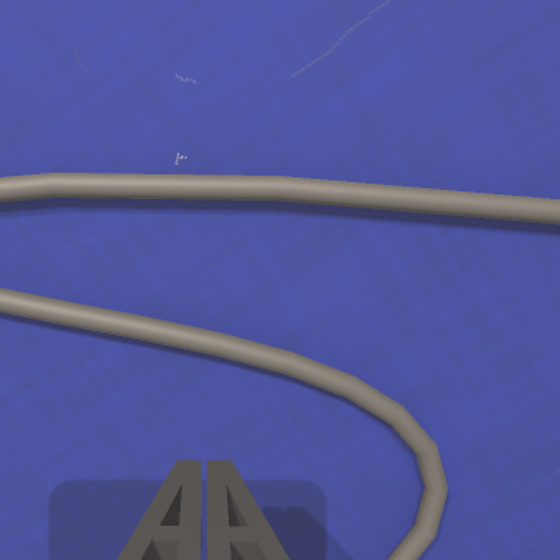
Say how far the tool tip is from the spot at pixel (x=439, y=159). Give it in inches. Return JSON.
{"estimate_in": 3.3}
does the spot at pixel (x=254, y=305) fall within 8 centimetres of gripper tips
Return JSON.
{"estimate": true}
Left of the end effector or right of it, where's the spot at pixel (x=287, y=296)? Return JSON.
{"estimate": "right"}
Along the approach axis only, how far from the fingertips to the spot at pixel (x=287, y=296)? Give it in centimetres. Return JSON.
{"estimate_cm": 3.5}
